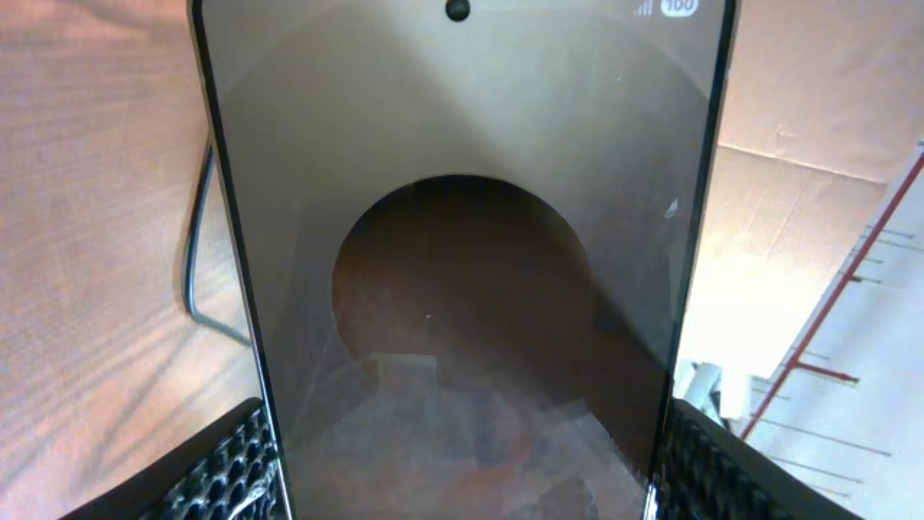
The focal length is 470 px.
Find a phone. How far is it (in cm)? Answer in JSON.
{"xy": [467, 139], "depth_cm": 7.1}
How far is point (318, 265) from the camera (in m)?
0.08
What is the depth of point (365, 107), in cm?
7.0
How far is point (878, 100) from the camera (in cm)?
71.2
